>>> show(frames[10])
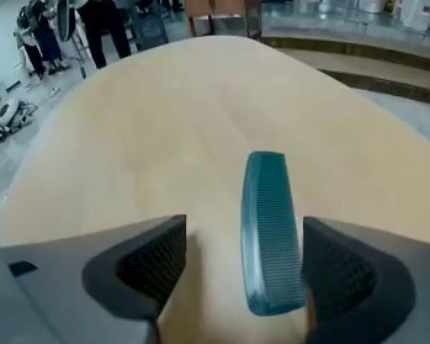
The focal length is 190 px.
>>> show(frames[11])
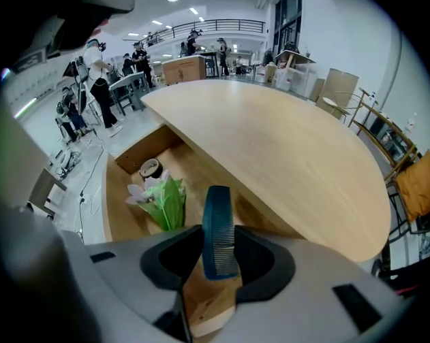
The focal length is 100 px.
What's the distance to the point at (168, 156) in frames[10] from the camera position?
About 17.9 cm.
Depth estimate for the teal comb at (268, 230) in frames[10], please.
About 10.2 cm.
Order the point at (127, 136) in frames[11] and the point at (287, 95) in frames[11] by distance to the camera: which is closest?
The point at (287, 95) in frames[11].
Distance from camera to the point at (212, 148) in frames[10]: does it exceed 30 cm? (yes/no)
No.
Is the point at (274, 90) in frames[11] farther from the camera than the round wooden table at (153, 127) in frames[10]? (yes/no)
Yes.
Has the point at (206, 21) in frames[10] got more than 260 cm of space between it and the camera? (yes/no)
No.
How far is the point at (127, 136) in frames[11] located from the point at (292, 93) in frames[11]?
About 281.5 cm.
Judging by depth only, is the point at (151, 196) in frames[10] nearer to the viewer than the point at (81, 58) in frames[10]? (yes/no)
Yes.
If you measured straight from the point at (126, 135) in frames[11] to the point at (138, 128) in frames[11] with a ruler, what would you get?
About 18.1 cm.
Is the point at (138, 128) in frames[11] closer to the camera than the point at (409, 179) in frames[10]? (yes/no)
No.
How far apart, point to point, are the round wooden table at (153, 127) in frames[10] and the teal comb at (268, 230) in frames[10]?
About 17.3 cm.
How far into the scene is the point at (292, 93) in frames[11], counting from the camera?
About 140.6 cm.
